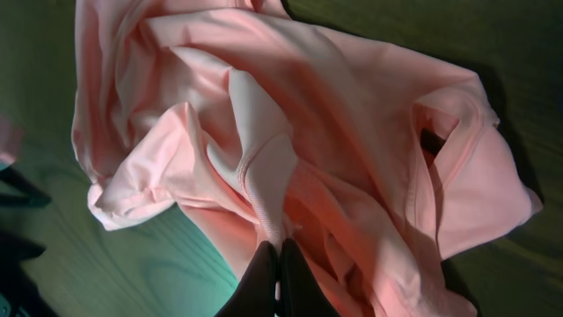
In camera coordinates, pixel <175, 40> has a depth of 28 cm.
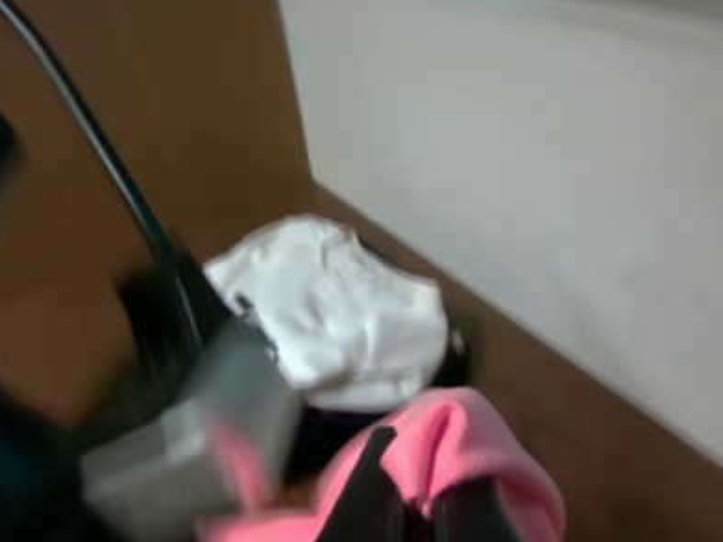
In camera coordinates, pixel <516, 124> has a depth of 56 cm.
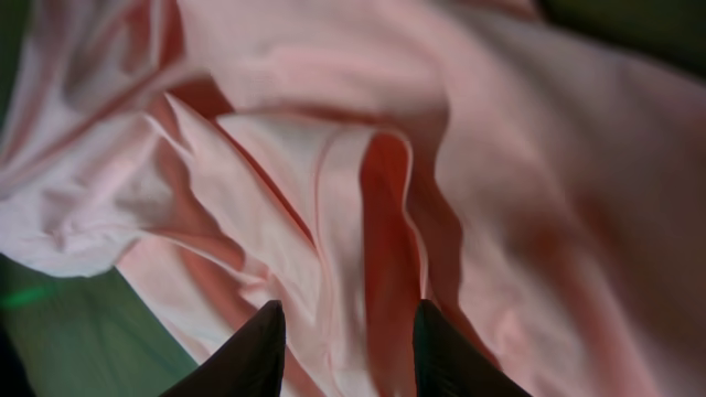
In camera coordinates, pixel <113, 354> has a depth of 27 cm.
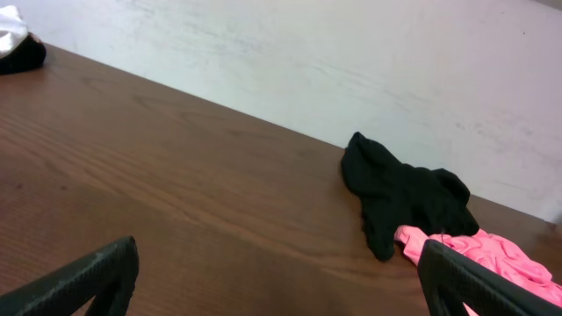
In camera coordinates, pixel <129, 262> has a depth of 9 cm.
